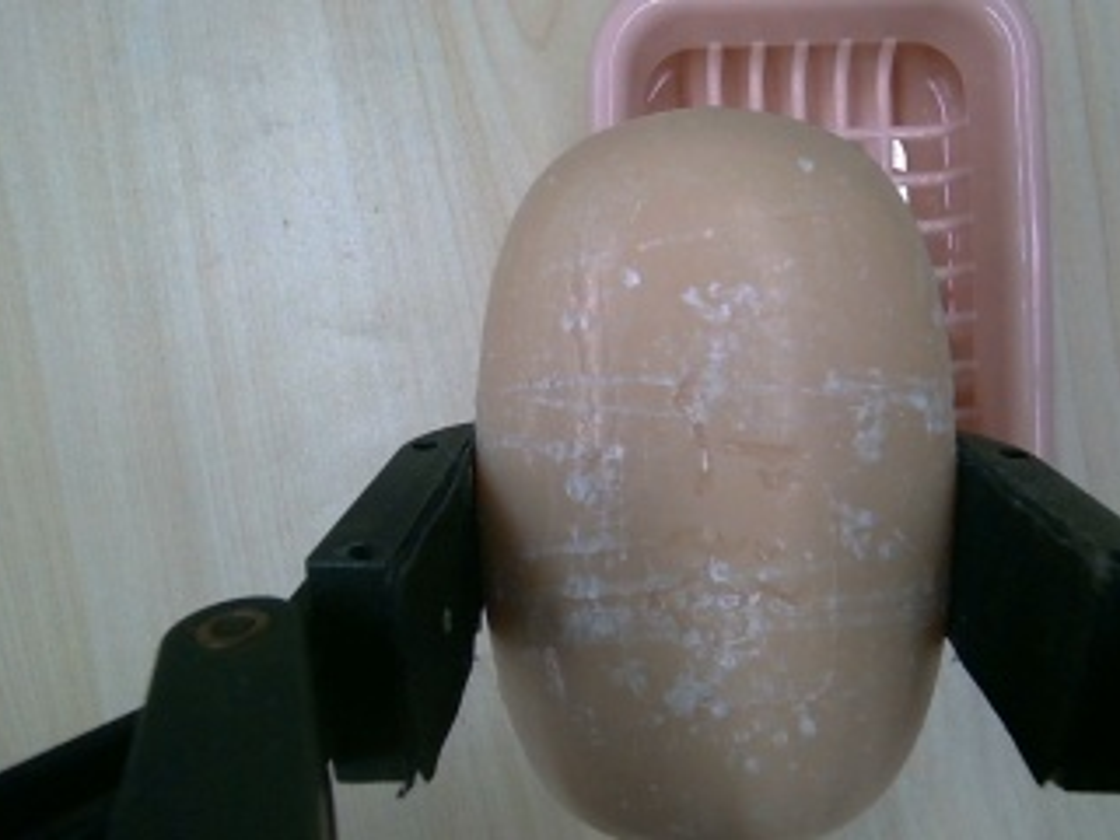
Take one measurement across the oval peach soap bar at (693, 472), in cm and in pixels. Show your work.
True size ~ 5.0 cm
Edges: (477, 472), (950, 472)
Apparent size = 950 - 477 = 473 px
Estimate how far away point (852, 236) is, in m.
0.075
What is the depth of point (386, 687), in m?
0.067
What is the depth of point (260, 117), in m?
0.176
